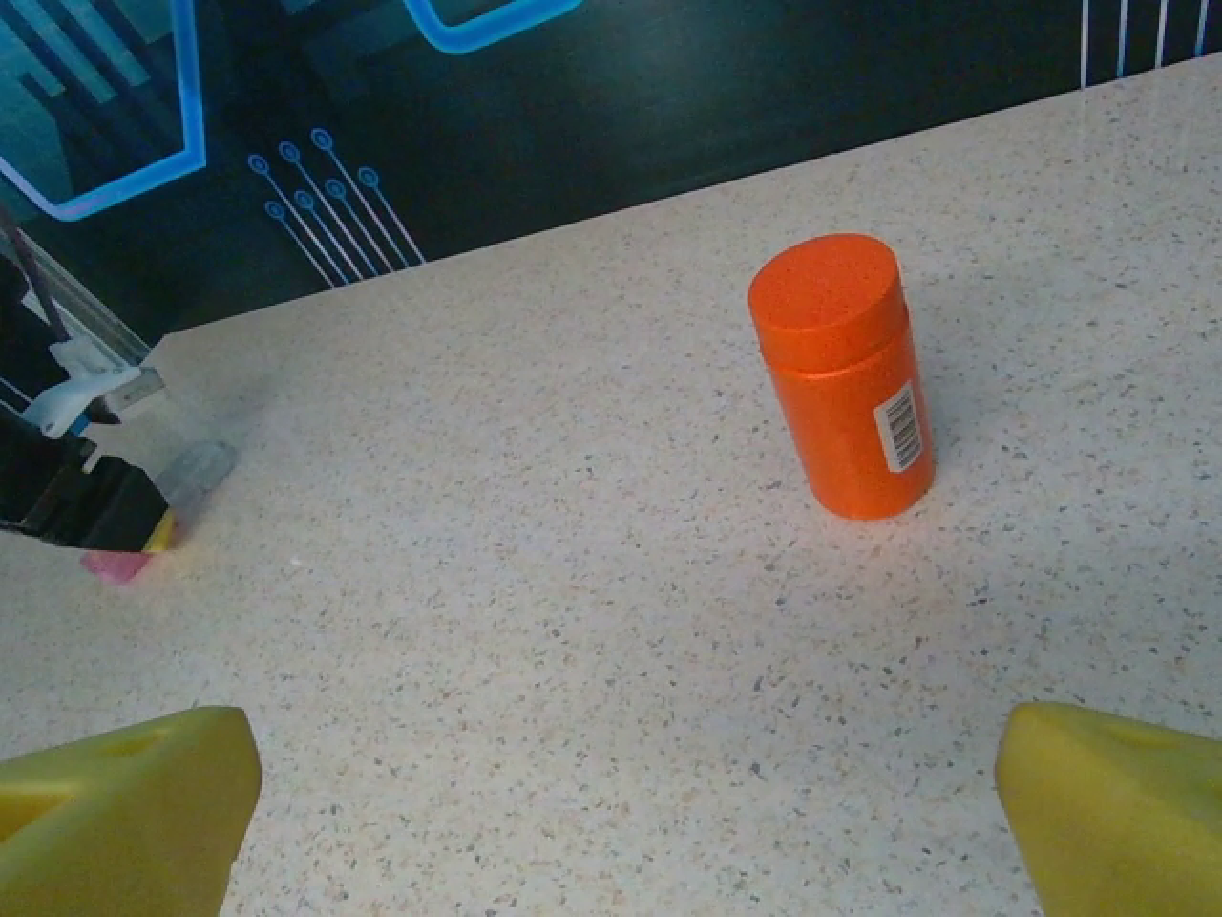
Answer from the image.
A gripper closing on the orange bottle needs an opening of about 50 mm.
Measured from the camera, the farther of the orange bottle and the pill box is the pill box.
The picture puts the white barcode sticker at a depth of 275 mm.
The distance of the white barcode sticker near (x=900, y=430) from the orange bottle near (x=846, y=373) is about 40 mm.
